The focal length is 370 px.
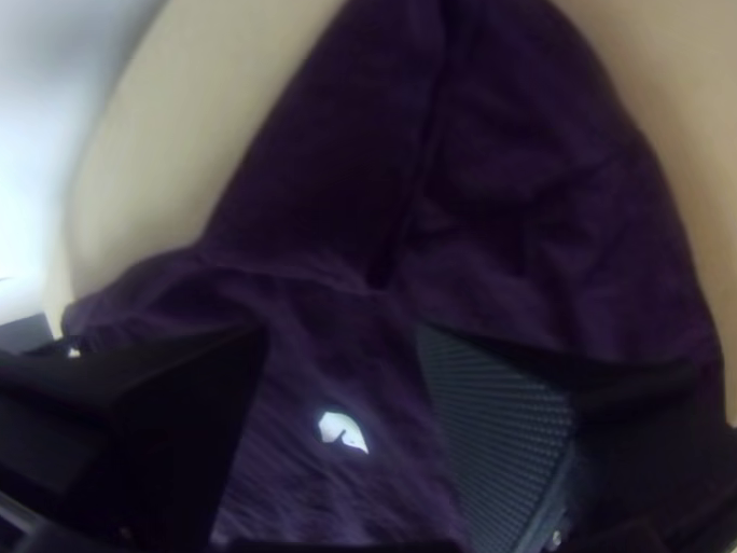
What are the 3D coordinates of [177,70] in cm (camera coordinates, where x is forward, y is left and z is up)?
(20.2, 13.2, 14.0)

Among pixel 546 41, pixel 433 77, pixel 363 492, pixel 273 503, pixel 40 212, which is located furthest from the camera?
pixel 40 212

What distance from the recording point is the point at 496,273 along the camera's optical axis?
5.67 inches

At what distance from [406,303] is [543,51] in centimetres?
11.8

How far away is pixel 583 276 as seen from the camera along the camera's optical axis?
5.04 inches

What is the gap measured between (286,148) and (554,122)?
118 mm

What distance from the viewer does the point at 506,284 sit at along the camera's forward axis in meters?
0.143

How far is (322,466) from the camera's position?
21.7 cm

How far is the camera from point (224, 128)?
19.5 centimetres

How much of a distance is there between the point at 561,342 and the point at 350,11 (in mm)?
177

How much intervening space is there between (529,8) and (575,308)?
123mm

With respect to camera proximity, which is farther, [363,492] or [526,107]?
[363,492]

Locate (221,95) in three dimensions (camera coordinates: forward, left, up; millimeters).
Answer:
(189, 88, 107)

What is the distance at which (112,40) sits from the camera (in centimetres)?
34.6

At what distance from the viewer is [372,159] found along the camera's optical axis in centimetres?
14.5

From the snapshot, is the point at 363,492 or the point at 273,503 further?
the point at 273,503

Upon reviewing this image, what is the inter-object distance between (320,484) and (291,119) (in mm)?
228

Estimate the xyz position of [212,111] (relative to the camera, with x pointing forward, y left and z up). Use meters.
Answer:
(0.195, 0.095, 0.099)

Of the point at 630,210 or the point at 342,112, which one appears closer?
the point at 630,210

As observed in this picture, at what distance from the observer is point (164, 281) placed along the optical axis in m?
0.196

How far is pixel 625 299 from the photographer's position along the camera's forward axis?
123 millimetres

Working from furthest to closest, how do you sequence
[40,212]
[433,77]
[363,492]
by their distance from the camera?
[40,212] > [363,492] > [433,77]

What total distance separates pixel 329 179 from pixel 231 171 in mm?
84
